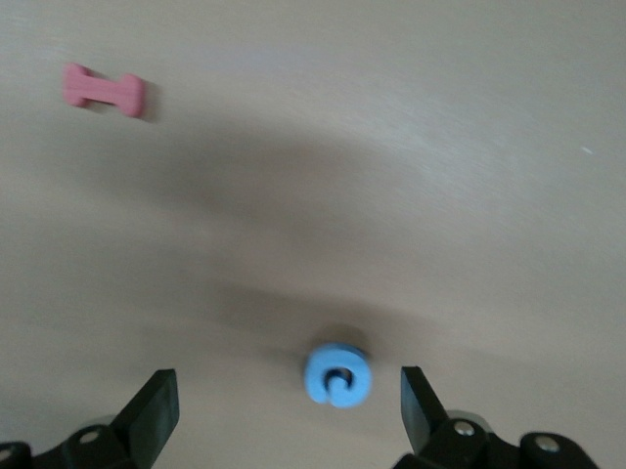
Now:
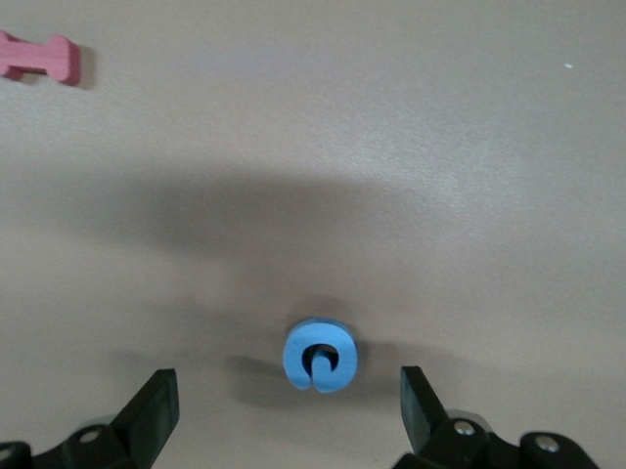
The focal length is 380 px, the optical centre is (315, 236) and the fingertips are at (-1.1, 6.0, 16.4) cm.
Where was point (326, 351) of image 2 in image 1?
[343, 374]
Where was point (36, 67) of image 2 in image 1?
[107, 101]
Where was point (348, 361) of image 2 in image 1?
[362, 382]
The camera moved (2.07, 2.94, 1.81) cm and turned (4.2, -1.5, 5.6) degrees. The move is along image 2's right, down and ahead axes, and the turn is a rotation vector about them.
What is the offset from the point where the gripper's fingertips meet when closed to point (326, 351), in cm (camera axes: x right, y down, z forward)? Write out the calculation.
Same point in image 1: (343, 374)
Lens distortion: small
Corrected for the turn = (343, 374) rotated by (-4.2, 1.5, -5.6) degrees = (369, 403)
Disparity in y = 403 − 351 = 52 px
Pixels from centre = 403 − 236 = 167 px
Depth = (focal length × move down − pixels from centre × move ahead) / disparity = (380 × 2.94 − 167 × 1.81) / 52 = (1117.2 − 302.27) / 52 = 814.93 / 52 = 15.7 cm
Right of the camera = (x − centre x) × depth / focal length = (326 − 315) × 15.7 / 380 = 0.5 cm
Down from the camera = (y − centre y) × depth / focal length = (351 − 236) × 15.7 / 380 = 4.8 cm
From the fingertips = (right, down, depth) − fingertips = (0.5, 4.8, 15.7) − (-1.1, 6.0, 16.4) = (1.6, -1.2, -0.7) cm
Between the fingers? maybe
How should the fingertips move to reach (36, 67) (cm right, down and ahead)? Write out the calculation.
Same point in image 1: (107, 101)
Lens distortion: small
Corrected for the turn = (107, 101) rotated by (-4.2, 1.5, -5.6) degrees = (114, 153)
Disparity in y = 153 − 67 = 86 px
Pixels from centre = 153 − 236 = -83 px
Depth = (focal length × move down − pixels from centre × move ahead) / disparity = (380 × 2.94 − (-83) × 1.81) / 86 = (1117.2 − (-150.23)) / 86 = 1267.43 / 86 = 14.7 cm
Right of the camera = (x − centre x) × depth / focal length = (36 − 315) × 14.7 / 380 = -10.8 cm
Down from the camera = (y − centre y) × depth / focal length = (67 − 236) × 14.7 / 380 = -6.5 cm
From the fingertips = (right, down, depth) − fingertips = (-10.8, -6.5, 14.7) − (-1.1, 6.0, 16.4) = (-9.7, -12.5, -1.7) cm
Between the fingers? no
